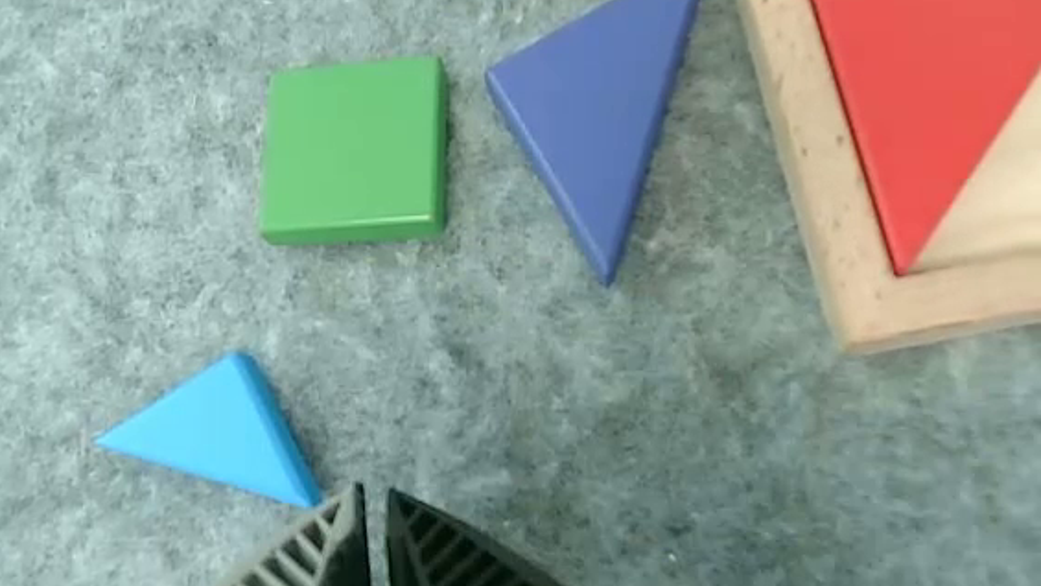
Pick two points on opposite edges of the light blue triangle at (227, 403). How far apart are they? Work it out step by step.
Actual size ~ 2.5 cm
Endpoints: (205, 477), (242, 354)
Size in the image = sqrt((242 - 205)**2 + (477 - 354)**2) = 128 px
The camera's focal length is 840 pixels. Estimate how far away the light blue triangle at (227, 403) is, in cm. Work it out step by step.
Depth = focal length * actual size / size in the image = 840 * 2.5 / 128 = 16.4 cm
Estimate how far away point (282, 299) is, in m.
0.170
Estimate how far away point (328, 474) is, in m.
0.164
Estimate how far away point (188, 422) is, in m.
0.165
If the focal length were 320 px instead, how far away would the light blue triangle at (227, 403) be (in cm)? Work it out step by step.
Depth = focal length * actual size / size in the image = 320 * 2.5 / 128 = 6.2 cm
